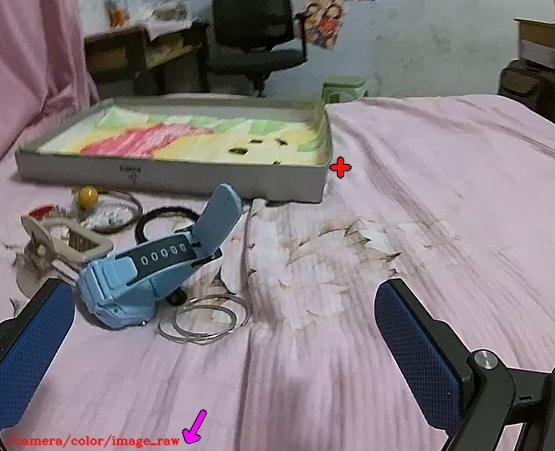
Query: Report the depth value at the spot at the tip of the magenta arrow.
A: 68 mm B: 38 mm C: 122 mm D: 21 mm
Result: C
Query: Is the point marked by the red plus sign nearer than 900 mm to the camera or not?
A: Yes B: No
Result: A
